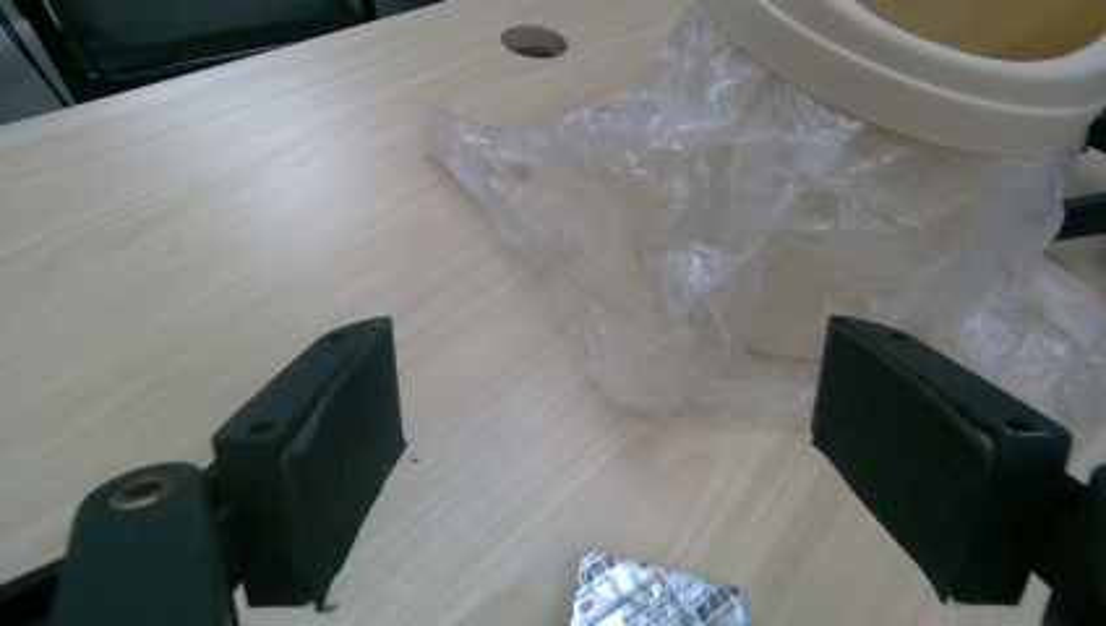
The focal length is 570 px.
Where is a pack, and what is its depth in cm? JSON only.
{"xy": [661, 596], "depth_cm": 18.0}
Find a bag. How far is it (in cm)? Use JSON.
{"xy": [729, 223], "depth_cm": 18.0}
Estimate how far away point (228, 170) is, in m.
0.29
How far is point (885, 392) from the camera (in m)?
0.08
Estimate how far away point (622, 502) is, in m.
0.21
